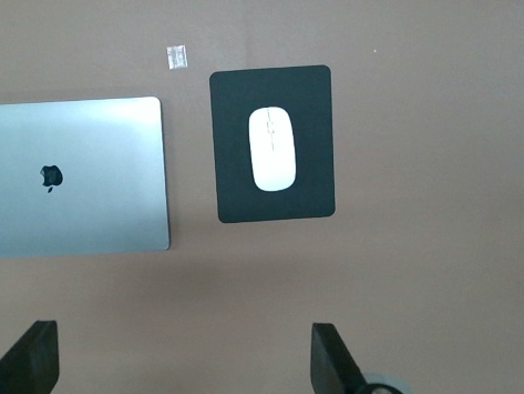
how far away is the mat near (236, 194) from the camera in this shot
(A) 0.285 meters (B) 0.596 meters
B

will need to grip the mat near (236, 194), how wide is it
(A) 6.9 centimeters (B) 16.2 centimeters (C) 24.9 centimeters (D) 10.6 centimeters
B

